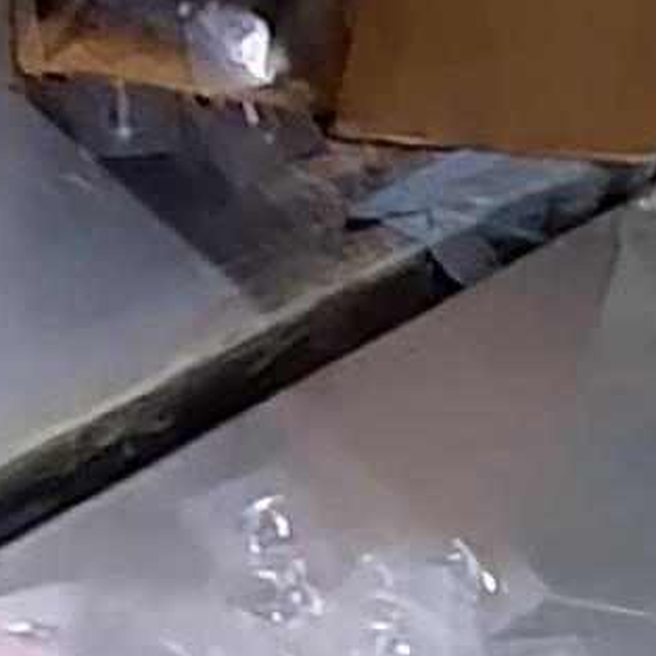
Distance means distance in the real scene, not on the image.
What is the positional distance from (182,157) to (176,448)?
17.1 centimetres

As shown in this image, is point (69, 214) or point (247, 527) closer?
point (247, 527)

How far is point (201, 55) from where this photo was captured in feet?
2.661

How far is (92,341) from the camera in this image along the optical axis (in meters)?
0.675

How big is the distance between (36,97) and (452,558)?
0.338 m

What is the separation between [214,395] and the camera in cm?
69.2

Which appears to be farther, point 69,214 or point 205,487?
point 69,214

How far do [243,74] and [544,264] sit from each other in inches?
7.84

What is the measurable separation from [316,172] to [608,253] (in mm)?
169

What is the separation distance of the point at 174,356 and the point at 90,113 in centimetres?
17.5

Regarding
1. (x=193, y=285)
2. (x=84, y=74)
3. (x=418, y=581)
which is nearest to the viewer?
(x=418, y=581)

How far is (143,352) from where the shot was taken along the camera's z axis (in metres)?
0.671

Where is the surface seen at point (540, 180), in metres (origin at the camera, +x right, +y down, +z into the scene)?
(0.114, -0.080, 0.791)

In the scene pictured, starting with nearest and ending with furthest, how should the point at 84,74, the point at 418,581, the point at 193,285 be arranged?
the point at 418,581 < the point at 193,285 < the point at 84,74

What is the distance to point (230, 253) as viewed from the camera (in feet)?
2.358

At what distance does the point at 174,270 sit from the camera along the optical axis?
27.93 inches

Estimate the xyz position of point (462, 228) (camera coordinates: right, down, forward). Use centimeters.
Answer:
(7.0, -5.2, 75.9)

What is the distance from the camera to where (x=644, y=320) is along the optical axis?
0.786 metres

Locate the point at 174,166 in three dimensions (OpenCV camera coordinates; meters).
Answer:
(-0.081, -0.086, 0.763)

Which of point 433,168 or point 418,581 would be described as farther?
point 433,168

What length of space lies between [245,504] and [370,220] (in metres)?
0.172

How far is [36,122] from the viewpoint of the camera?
0.766m

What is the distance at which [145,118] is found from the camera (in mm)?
776
